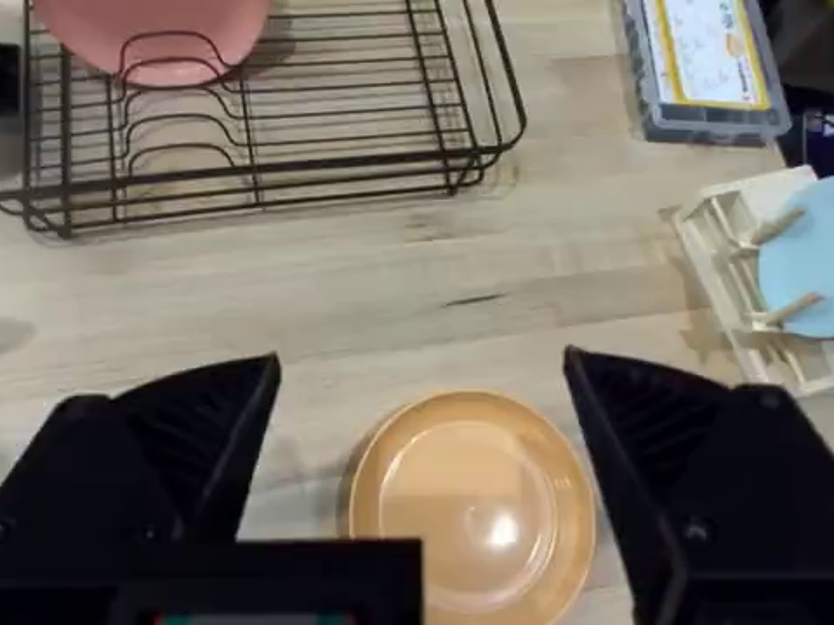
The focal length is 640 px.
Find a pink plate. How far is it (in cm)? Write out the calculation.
Location: (124, 33)
Endpoints: (63, 43), (254, 43)
Span in the image = 254 - 63 = 191 px
Real span: about 15.0 cm
Depth = focal length * real span / span in the image = 640 * 15.0 / 191 = 50.3 cm
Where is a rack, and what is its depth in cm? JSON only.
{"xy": [367, 110], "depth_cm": 58.0}
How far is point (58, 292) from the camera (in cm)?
48.8
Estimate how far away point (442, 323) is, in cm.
51.9
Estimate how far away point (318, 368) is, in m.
0.493
